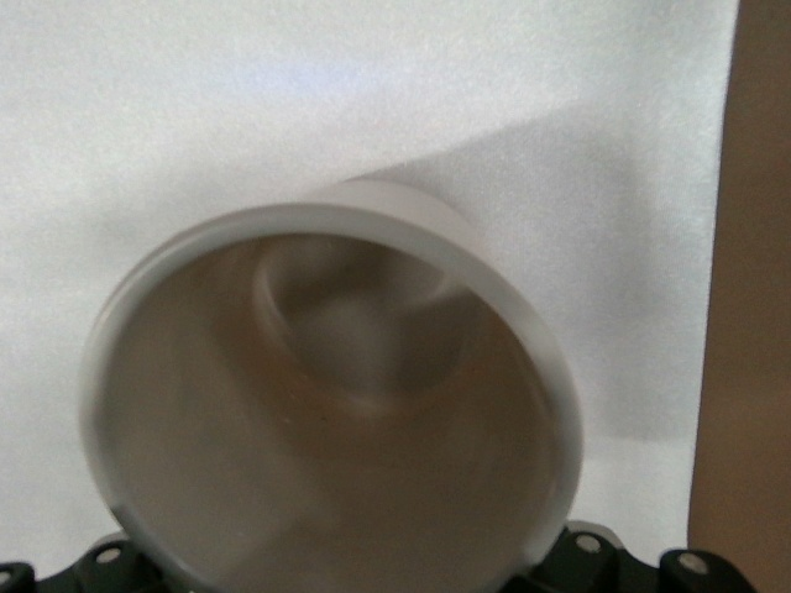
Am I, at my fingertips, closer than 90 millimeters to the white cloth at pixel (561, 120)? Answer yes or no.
no

